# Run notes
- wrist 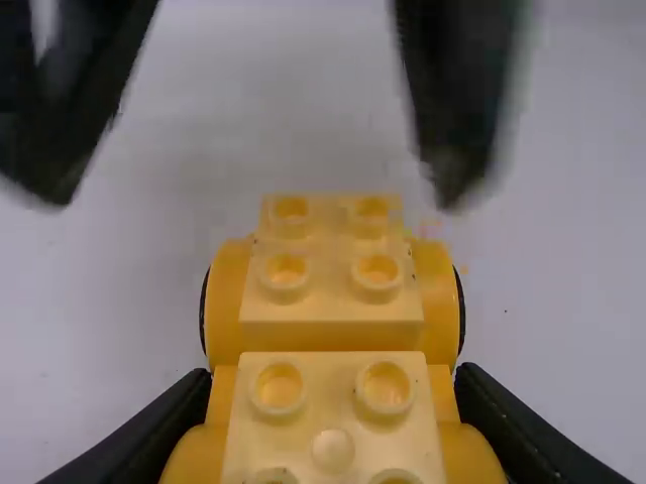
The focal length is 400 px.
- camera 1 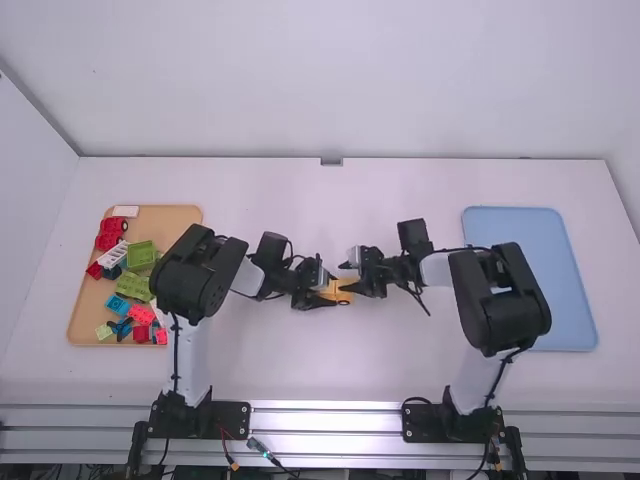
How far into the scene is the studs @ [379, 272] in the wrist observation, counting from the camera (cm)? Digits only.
7.8
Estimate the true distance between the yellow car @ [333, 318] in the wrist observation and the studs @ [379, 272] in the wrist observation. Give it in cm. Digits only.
1.4
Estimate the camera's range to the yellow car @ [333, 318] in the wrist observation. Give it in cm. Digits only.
7.1
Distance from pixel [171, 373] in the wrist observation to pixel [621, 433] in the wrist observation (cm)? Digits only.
11.7
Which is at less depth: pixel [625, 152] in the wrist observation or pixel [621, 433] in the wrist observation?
pixel [621, 433] in the wrist observation
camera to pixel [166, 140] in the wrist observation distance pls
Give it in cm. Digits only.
17.3
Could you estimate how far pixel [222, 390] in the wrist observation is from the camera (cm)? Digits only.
7.8
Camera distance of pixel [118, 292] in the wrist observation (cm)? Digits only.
12.3
